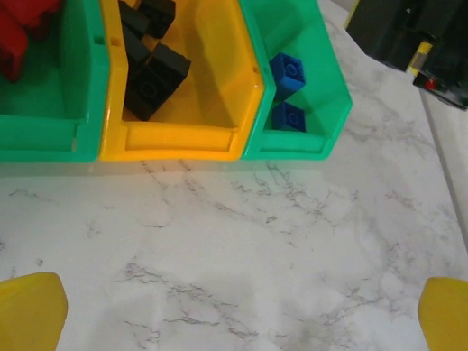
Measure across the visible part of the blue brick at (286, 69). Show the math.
Real size ~ 4.3 cm
Endpoints: (284, 53), (291, 94)
Size in the image = sqrt((291 - 284)**2 + (94 - 53)**2) = 42 px
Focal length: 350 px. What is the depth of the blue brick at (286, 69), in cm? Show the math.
Depth = focal length * real size / size in the image = 350 * 4.3 / 42 = 35.8 cm
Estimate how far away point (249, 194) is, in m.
0.34
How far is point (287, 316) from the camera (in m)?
0.32
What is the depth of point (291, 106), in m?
0.38
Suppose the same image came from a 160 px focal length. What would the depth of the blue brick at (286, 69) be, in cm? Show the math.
Depth = focal length * real size / size in the image = 160 * 4.3 / 42 = 16.4 cm
